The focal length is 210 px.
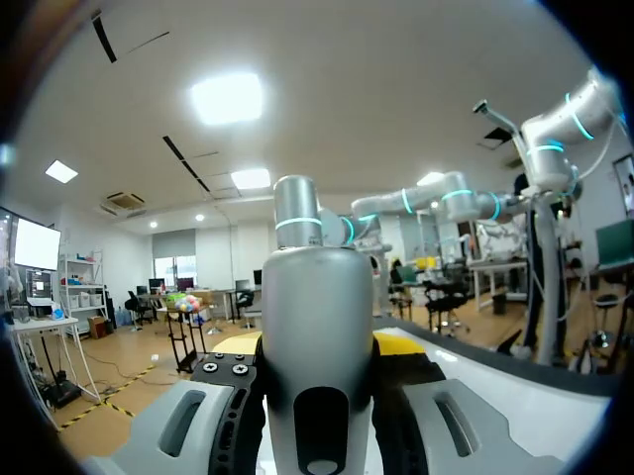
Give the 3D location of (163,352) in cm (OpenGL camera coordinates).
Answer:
(-228.2, -156.2, -208.2)

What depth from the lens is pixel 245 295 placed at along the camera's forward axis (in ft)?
14.32

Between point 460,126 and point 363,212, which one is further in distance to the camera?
point 460,126

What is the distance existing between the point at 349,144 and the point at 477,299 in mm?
3180

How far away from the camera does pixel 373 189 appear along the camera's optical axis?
444.3 centimetres

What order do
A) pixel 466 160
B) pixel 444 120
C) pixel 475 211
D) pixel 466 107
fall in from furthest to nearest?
pixel 466 160, pixel 444 120, pixel 466 107, pixel 475 211

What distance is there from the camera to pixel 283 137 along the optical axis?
2322 millimetres

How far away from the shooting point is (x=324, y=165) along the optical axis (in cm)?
320.8

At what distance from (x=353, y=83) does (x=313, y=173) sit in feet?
6.52

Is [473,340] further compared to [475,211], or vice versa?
[473,340]

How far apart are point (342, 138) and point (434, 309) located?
2407 mm

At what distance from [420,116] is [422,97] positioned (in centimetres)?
34.9

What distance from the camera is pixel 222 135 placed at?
1986mm

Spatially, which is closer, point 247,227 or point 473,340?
point 473,340

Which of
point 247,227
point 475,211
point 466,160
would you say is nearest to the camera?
point 475,211

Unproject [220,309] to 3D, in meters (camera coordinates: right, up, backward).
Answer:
(-2.636, -1.675, -4.816)

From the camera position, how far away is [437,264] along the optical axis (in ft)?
15.60

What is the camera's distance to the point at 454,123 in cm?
201.9

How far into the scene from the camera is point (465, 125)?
201.0 centimetres

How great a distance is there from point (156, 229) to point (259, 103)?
15.996 feet

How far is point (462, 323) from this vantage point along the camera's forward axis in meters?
2.34

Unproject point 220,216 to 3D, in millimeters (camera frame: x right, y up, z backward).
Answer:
(-2409, 679, -4539)

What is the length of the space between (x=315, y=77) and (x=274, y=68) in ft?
1.24
